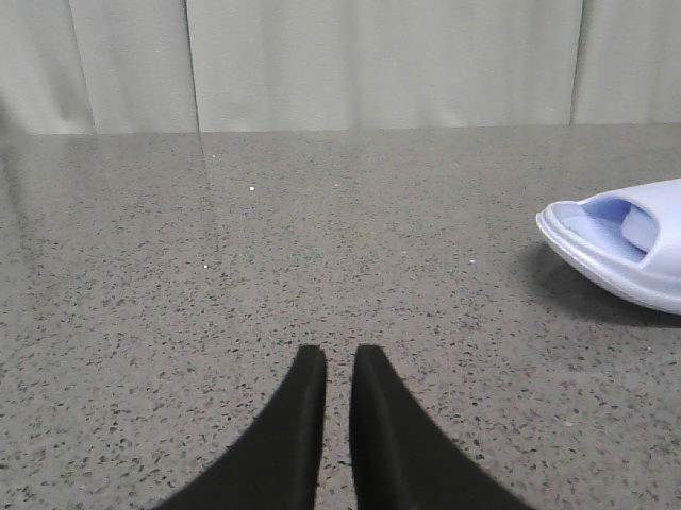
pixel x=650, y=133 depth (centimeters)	57.7
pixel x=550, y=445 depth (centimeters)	19.7
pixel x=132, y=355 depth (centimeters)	24.8
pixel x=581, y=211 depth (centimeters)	30.5
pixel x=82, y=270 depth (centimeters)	32.4
